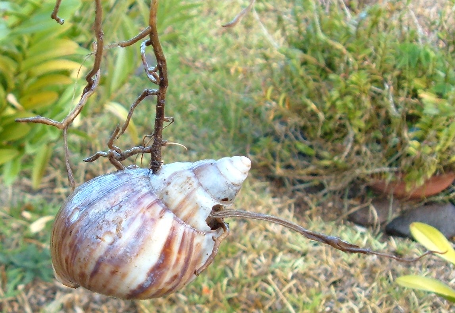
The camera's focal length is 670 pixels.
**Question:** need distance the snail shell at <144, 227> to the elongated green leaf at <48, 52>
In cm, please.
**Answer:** Straight line: 31.2 cm.

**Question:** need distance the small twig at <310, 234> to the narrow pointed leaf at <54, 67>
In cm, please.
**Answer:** Straight line: 34.7 cm.

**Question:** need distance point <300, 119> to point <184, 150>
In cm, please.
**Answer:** Straight line: 13.9 cm.

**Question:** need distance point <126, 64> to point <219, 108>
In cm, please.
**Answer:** Straight line: 15.9 cm.

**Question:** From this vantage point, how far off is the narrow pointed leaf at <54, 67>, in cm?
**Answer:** It's about 52.3 cm away.

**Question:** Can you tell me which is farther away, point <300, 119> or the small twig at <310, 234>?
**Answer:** Point <300, 119> is further away.

